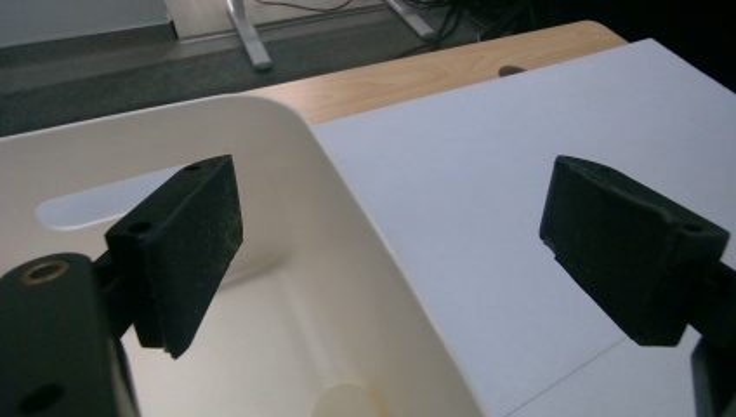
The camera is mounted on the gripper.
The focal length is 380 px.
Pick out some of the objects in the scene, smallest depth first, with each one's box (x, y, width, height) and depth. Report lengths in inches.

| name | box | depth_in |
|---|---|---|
| white plastic bin | [0, 96, 481, 321] | 10.6 |
| white paper sheet | [316, 40, 420, 377] | 14.2 |
| gray metal table leg | [227, 0, 46, 71] | 62.7 |
| gray metal table leg | [384, 0, 52, 40] | 69.8 |

